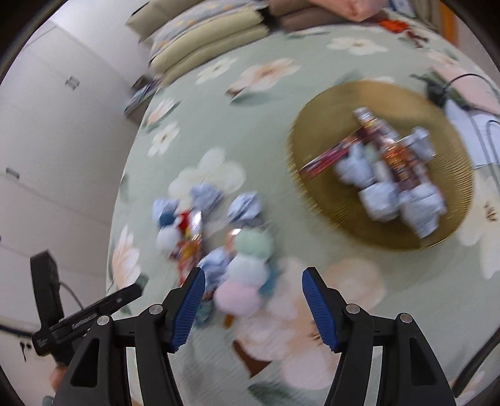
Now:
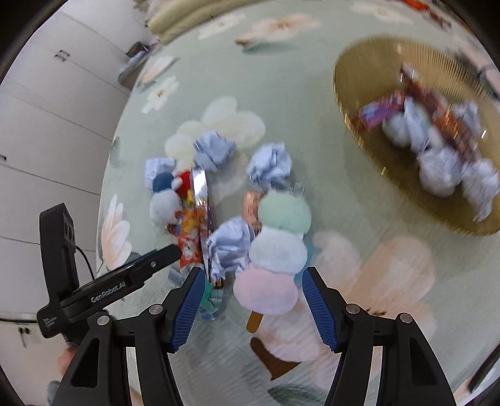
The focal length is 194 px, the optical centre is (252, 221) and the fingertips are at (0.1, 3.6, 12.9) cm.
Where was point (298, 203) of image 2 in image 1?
[261, 237]
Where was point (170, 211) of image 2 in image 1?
[173, 242]
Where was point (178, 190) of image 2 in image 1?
[180, 226]
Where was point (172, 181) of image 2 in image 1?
[175, 219]
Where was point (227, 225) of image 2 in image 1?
[213, 252]
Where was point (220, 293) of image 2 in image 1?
[209, 303]
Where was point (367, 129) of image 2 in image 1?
[312, 177]
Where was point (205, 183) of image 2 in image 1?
[201, 220]
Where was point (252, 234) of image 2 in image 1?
[229, 258]
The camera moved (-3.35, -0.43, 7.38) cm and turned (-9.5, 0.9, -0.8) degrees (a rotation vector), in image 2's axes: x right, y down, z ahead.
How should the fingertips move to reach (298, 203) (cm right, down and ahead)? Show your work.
Match in image 1: (261, 237)
Lens distortion: small
Without the rotation = (261, 237) rotated by (9.5, -0.9, 0.8) degrees = (258, 205)
Parallax in x = 258 − 298 = -40 px
Pixels from centre = 258 − 252 = 6 px
Depth = (focal length × move right − pixels from centre × move ahead) ÷ parallax = (194 × (-3.35) − 6 × 7.38) ÷ (-40) = (-649.9 − 44.28) ÷ (-40) = -694.18 ÷ (-40) = 17.4 cm
Right of the camera = (x − centre x) × depth ÷ focal length = (298 − 252) × 17.4 ÷ 194 = 4.1 cm
Down from the camera = (y − centre y) × depth ÷ focal length = (203 − 221) × 17.4 ÷ 194 = -1.6 cm
Offset = (right, down, depth) − fingertips = (4.1, -1.6, 17.4) − (0.1, 3.6, 12.9) = (4.0, -5.2, 4.5) cm
Between the fingers? no
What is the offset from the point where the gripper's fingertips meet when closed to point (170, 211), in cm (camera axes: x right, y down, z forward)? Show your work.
Match in image 1: (173, 242)
Lens distortion: small
Without the rotation = (173, 242) rotated by (9.5, -0.9, 0.8) degrees = (170, 209)
Parallax in y = 209 − 211 = -2 px, too small to triangulate
Estimated depth ≈ 24.3 cm
Right of the camera ≈ -11.0 cm
Down from the camera ≈ -1.4 cm
Offset = (right, down, depth) − fingertips = (-11.0, -1.4, 24.3) − (0.1, 3.6, 12.9) = (-11.1, -5.0, 11.4) cm
Between the fingers? no
